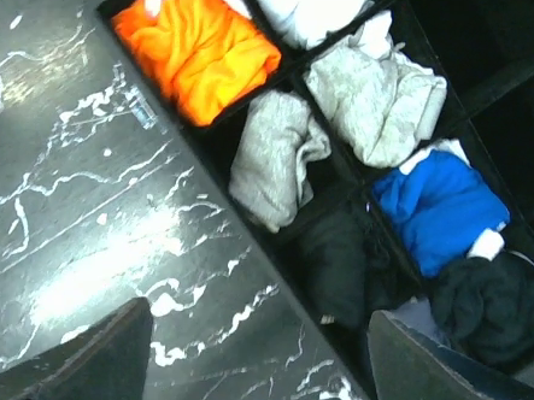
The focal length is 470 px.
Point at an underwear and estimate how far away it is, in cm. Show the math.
Location: (275, 163)
Endpoints: (261, 224), (299, 98)
Size in the image = √((299 − 261)² + (224 − 98)²) = 132 px
Real size ≈ 8.3 cm
Depth = focal length × real size / size in the image = 470 × 8.3 / 132 = 29.6 cm
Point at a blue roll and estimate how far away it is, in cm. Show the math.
Location: (438, 204)
Endpoints: (407, 160), (471, 250)
Size in the image = √((471 − 407)² + (250 − 160)²) = 110 px
Real size ≈ 7.2 cm
Depth = focal length × real size / size in the image = 470 × 7.2 / 110 = 30.8 cm
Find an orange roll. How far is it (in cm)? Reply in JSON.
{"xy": [198, 41], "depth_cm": 27.4}
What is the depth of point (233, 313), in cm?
37.6
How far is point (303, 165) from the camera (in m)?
0.310
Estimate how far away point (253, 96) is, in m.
0.290
